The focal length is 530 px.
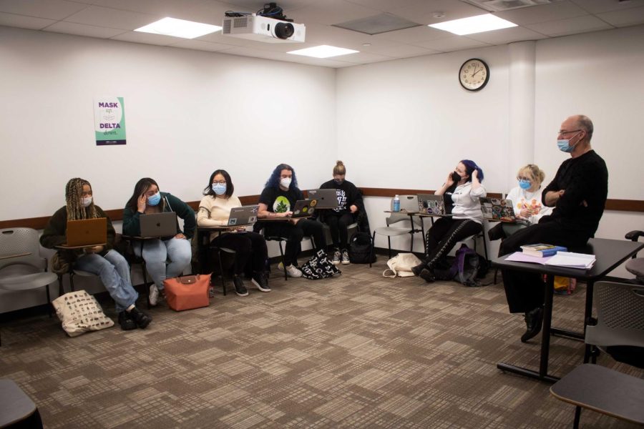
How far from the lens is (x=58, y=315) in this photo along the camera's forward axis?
4844 millimetres

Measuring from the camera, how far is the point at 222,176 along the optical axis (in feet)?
20.0

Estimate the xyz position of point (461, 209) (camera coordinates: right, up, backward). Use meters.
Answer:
(1.70, 0.07, -6.48)

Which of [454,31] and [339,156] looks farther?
[339,156]

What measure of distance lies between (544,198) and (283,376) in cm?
230

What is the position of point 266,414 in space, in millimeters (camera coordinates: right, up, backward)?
(-338, -1219, -3244)

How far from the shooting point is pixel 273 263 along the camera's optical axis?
7465 millimetres

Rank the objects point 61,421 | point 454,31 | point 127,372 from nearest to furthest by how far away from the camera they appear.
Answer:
point 61,421 → point 127,372 → point 454,31

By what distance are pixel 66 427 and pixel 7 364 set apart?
4.55 ft

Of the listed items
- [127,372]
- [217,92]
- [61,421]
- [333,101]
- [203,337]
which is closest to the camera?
[61,421]

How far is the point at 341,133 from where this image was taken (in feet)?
27.6

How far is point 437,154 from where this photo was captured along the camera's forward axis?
736 centimetres

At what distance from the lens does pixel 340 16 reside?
16.2 feet

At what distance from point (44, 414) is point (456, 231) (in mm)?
4574

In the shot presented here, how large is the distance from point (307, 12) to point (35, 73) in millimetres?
2778

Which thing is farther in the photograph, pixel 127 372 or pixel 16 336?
pixel 16 336

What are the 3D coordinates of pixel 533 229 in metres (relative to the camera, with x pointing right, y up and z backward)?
(1.52, -0.11, -3.83)

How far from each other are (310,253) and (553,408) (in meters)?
5.12

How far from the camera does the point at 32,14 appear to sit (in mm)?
4621

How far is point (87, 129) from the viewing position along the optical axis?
18.6ft

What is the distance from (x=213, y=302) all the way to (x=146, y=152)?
1.93 m

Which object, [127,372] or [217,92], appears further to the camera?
[217,92]

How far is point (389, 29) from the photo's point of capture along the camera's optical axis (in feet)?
18.4
